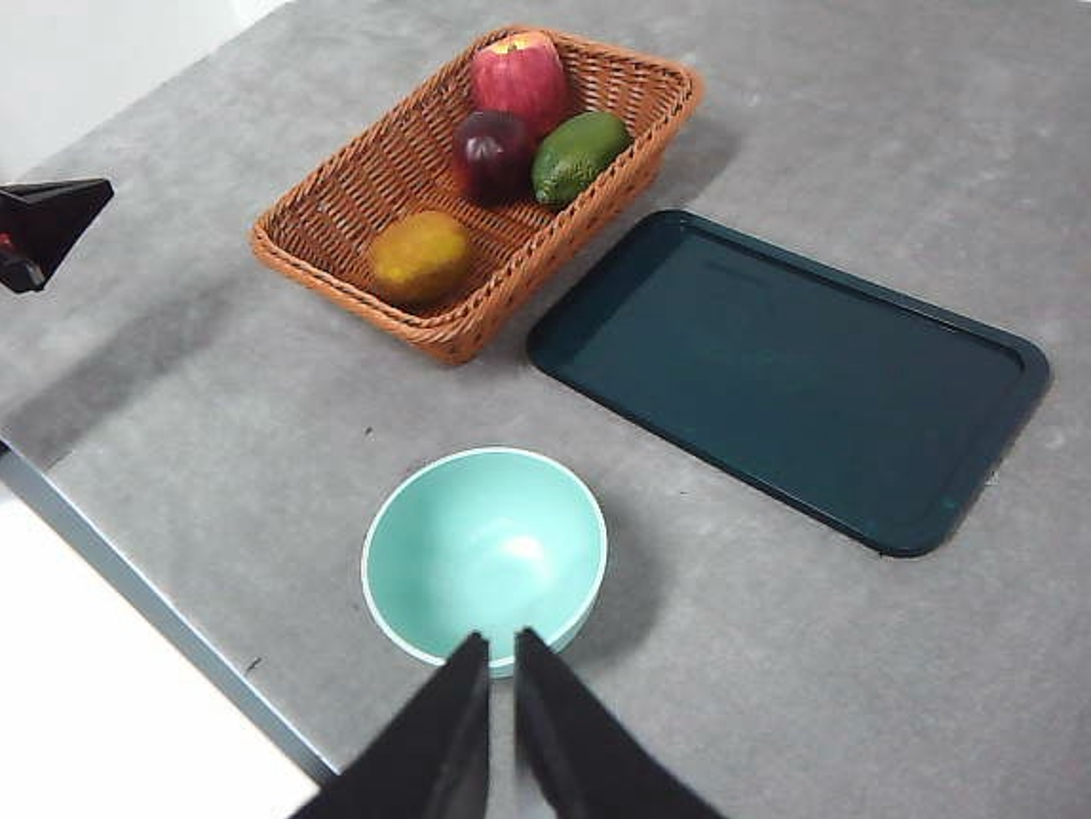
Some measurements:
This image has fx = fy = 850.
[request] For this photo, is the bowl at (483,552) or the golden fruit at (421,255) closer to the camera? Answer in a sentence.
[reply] Pretty sure it's the bowl.
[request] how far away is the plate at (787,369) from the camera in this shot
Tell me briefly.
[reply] Estimated at 19.8 in.
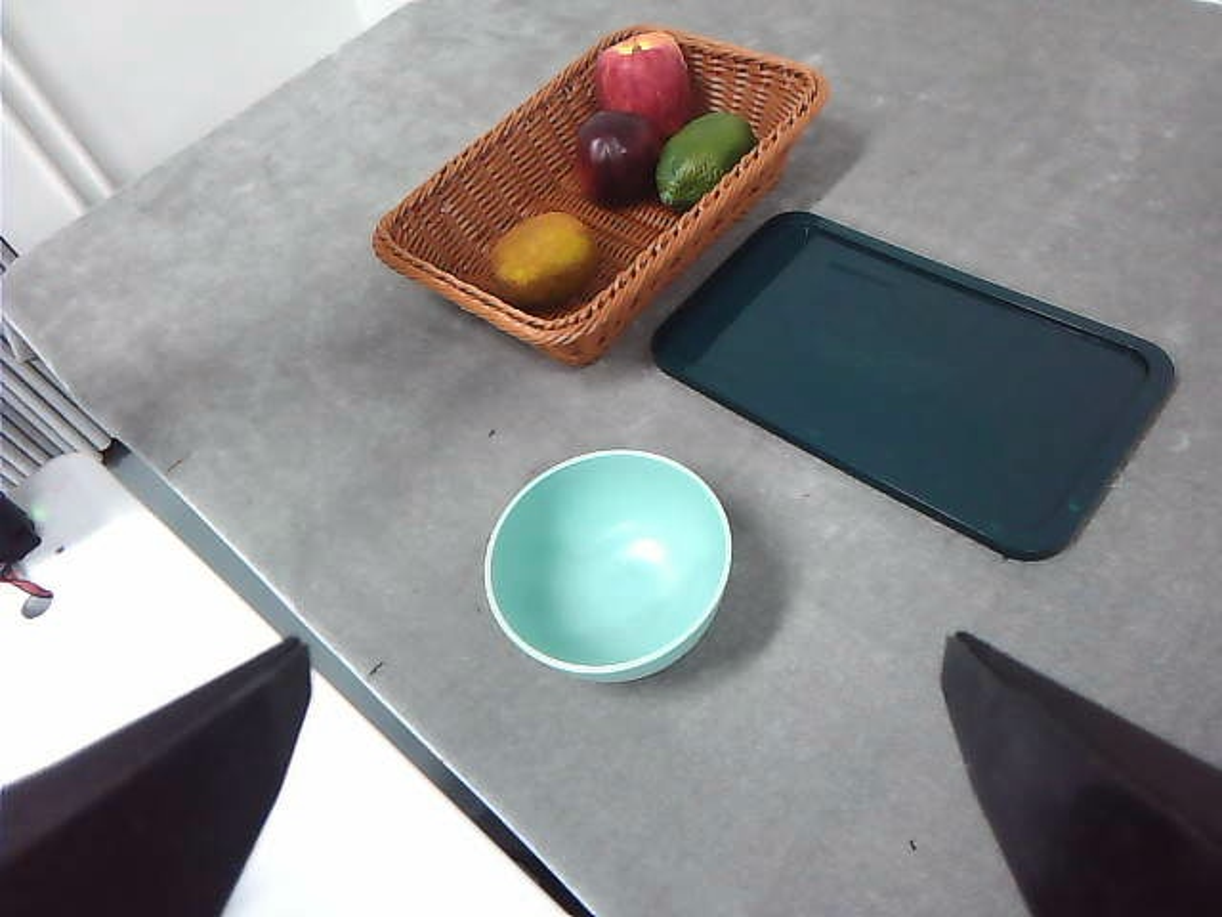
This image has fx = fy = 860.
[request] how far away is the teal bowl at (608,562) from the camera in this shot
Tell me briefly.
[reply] Estimated at 18.2 in.
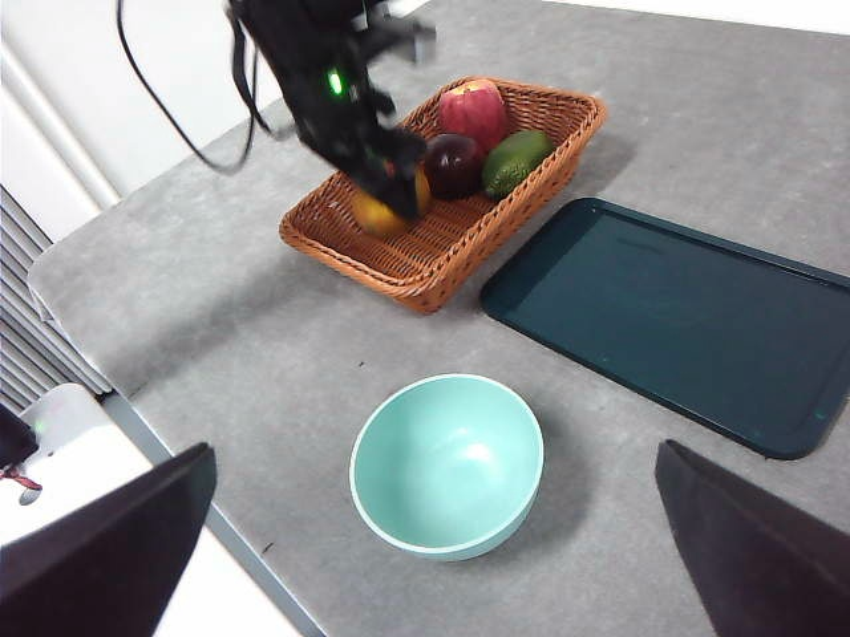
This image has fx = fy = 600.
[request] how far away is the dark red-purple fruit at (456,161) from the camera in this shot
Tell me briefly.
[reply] Estimated at 22.0 in.
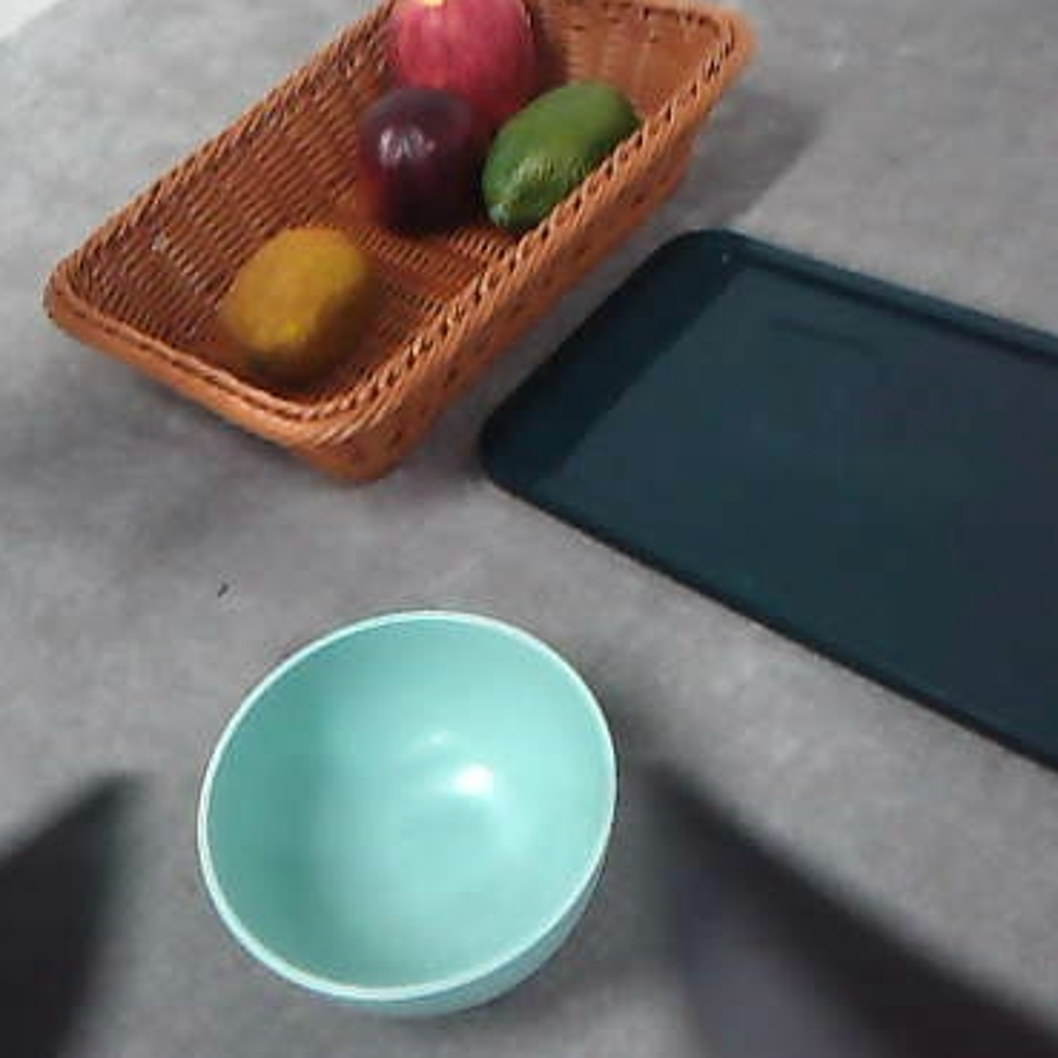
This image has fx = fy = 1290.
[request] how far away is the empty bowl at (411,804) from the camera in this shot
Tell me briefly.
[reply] Estimated at 16.3 in.
